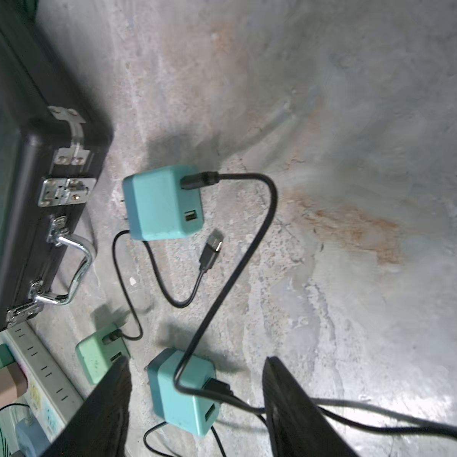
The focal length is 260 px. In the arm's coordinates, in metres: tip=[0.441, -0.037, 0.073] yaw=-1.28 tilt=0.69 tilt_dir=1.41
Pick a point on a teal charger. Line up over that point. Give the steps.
Teal charger: at (184, 399)
Spot straight below the gripper: (267, 299)
Offset right in the image ~ -0.043 m
Offset up in the image ~ -0.071 m
Image right, in the arm's axes = (cos(yaw), sin(yaw)) = (cos(-1.28), sin(-1.28)) = (0.287, -0.958)
Image up, in the arm's axes = (-sin(yaw), cos(yaw)) = (0.958, 0.287)
Move = offset right * image right + offset up * image up = -0.043 * (0.287, -0.958) + (-0.071) * (0.958, 0.287) = (-0.080, 0.021) m
New position = tip + move = (0.441, -0.037) + (-0.080, 0.021) = (0.361, -0.016) m
Distance to move = sqrt((-0.080)**2 + 0.021**2) = 0.083 m
Lined up to begin with (within 0.02 m)? 0.083 >= 0.02, so no
